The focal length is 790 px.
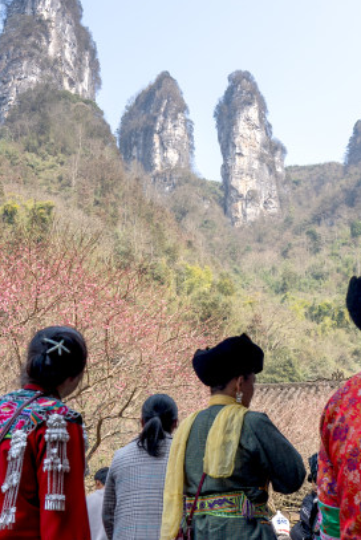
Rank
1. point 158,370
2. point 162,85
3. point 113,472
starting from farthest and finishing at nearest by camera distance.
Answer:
point 162,85, point 158,370, point 113,472

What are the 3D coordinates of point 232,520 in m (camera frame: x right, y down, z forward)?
(0.17, 0.82, 2.53)

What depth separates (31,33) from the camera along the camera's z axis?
213ft

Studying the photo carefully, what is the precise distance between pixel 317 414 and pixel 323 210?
54684 millimetres

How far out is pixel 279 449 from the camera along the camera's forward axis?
2.59 metres

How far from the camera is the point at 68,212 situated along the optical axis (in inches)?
1290

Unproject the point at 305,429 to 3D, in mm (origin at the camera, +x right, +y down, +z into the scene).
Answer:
(3529, 4483, 21753)

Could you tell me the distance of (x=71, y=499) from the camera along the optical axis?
6.42 feet

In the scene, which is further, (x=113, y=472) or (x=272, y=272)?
(x=272, y=272)

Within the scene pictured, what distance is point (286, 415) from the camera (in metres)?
22.3

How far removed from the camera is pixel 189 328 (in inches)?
611

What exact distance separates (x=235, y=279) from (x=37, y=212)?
25272 millimetres

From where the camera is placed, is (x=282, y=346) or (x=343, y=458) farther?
(x=282, y=346)

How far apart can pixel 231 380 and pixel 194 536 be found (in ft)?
1.83

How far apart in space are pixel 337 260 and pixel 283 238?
11.0 m

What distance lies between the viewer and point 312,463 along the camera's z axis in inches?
239

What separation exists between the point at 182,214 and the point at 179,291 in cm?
3579

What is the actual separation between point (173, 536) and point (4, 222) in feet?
78.7

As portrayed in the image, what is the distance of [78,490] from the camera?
6.53 feet

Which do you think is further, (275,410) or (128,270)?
(275,410)

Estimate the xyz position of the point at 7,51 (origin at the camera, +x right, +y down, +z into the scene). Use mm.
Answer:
(-13404, -16947, 63344)

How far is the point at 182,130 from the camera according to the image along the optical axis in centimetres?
7854

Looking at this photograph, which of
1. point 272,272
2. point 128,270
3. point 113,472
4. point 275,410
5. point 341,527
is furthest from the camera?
point 272,272
